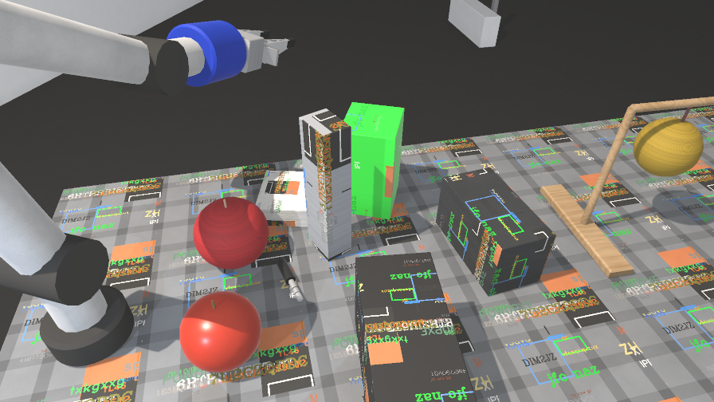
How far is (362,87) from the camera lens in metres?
2.901

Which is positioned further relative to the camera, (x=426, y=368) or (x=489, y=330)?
(x=489, y=330)

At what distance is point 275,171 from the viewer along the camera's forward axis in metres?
0.636

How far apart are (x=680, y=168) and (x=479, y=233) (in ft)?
0.766

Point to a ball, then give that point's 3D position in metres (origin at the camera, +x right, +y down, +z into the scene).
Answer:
(668, 147), at (0.335, -0.058, 0.502)

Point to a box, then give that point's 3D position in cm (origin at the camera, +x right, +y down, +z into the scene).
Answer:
(283,199), at (-9.3, -0.3, 59.2)

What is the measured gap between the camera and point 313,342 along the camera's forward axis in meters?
0.464

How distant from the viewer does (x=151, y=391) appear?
424mm

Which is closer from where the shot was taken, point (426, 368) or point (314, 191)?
point (426, 368)

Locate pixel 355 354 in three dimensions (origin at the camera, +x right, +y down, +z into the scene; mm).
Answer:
(-2, 149, 454)

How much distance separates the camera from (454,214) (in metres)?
0.545

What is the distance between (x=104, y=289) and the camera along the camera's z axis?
46.8 centimetres

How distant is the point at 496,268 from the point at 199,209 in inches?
15.03

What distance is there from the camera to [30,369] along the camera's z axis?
0.439 m

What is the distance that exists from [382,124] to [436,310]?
9.88 inches

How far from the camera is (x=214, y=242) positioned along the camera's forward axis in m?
0.489

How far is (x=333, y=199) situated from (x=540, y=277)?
0.253 m

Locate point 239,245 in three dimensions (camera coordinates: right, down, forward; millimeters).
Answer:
(-124, 47, 493)

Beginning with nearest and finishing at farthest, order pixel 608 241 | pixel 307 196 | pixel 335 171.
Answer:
1. pixel 335 171
2. pixel 307 196
3. pixel 608 241
